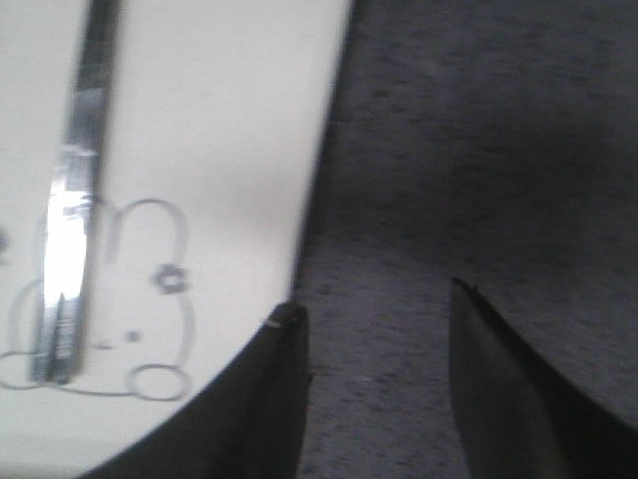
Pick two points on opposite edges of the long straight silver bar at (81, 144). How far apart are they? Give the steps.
True size ≈ 1.3 cm
Edge pixels: (62, 143), (101, 147)
Size in pixels = √((101 − 62)² + (147 − 143)²) = 39 px
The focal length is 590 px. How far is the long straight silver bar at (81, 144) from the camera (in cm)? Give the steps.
Distance from the camera = focal length × true size ÷ size in pixels = 590 × 1.3 ÷ 39 = 19.7 cm
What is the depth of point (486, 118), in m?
0.213
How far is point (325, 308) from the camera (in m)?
0.215
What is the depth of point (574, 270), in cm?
22.3
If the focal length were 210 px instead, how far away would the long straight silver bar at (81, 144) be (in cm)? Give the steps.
Distance from the camera = focal length × true size ÷ size in pixels = 210 × 1.3 ÷ 39 = 7.0 cm
